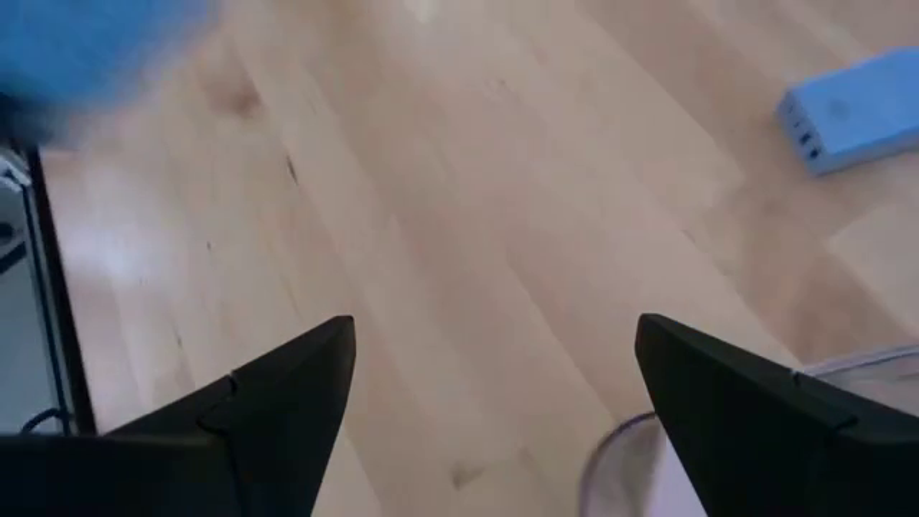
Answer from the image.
Required end-effector translation to the blue plug block near (847, 114)?
1. 0.182 metres to the left, 0.041 metres down and 0.142 metres forward
2. 0.182 metres to the left, 0.041 metres up and 0.142 metres forward
3. 0.182 metres to the right, 0.041 metres down and 0.142 metres forward
4. 0.182 metres to the right, 0.041 metres up and 0.142 metres forward
4. 0.182 metres to the right, 0.041 metres up and 0.142 metres forward
